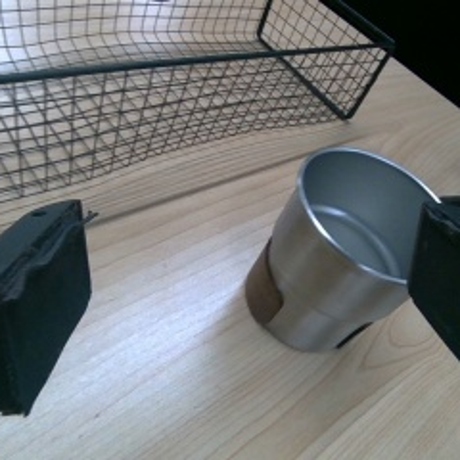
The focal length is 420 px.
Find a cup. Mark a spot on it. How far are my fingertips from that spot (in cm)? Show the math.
Where the fingertips would meet: pixel (259, 257), depth ≈ 11.4 cm
Cup: pixel (340, 250), depth ≈ 15.9 cm
Ahead = object depth − fingertip depth = 15.9 − 11.4 = 4.5 cm
Right of the fingertips ≈ 3.5 cm
Down from the fingertips ≈ 0.0 cm
Total distance = √(ahead² + right² + down²) = √(4.5² + 3.5² + 0.0²) = 5.7 cm
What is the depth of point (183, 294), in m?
0.225
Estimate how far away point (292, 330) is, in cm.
21.1
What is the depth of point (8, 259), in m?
0.072
